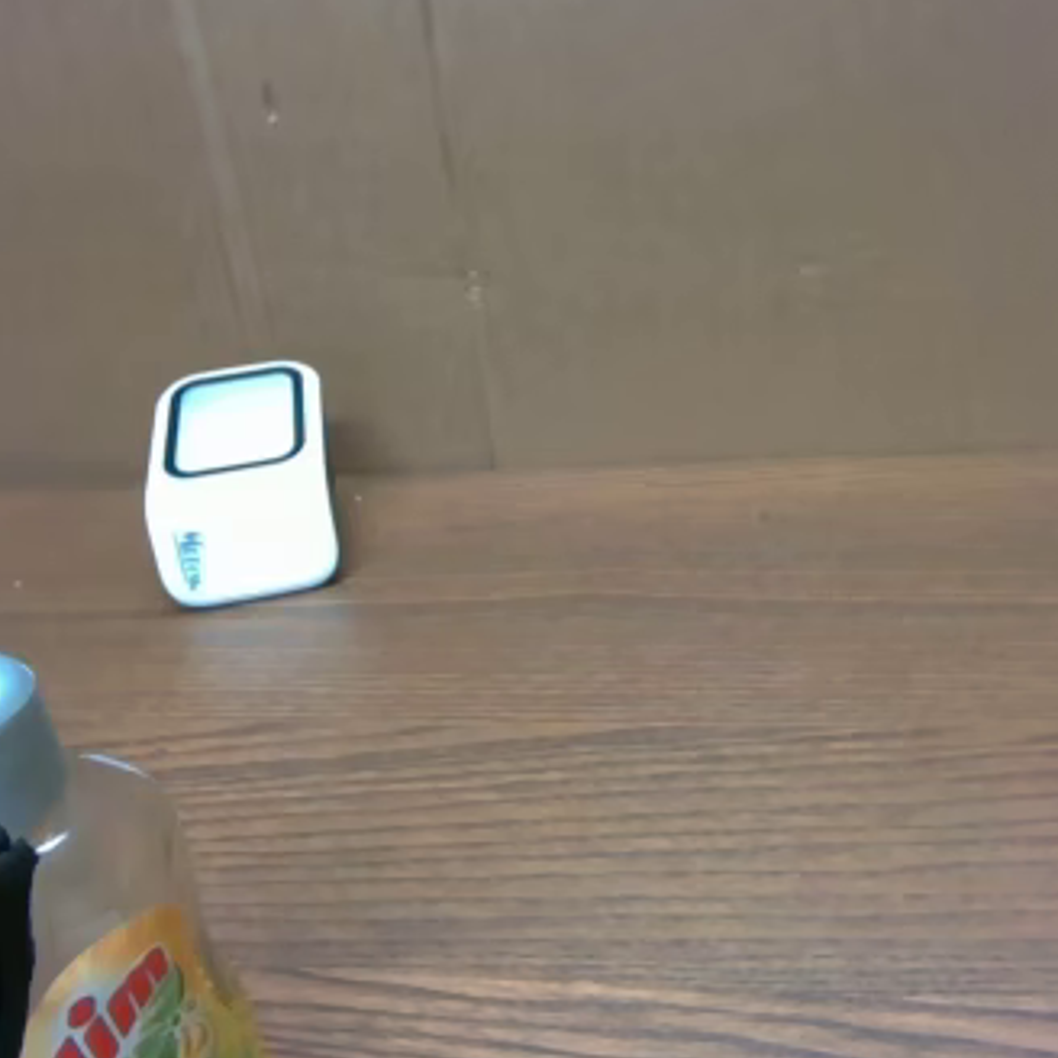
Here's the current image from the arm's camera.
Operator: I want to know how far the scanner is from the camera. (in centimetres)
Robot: 52 cm
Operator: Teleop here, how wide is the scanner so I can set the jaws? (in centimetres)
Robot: 9 cm
